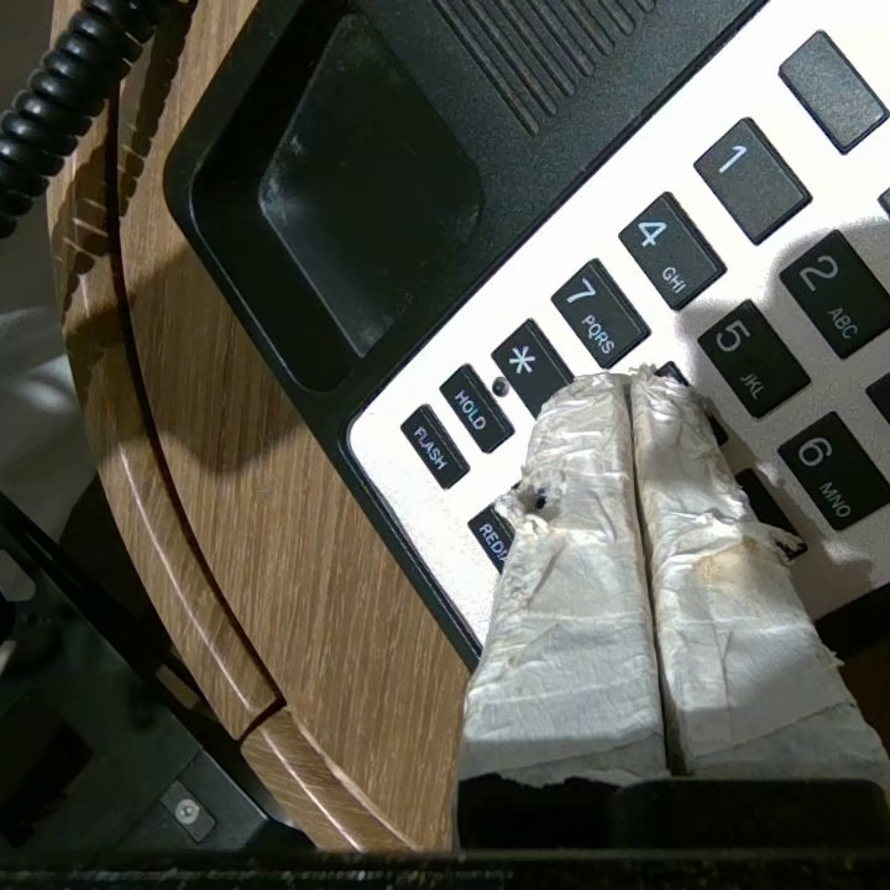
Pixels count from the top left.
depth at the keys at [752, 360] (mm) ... 114
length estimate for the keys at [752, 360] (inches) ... 0.6
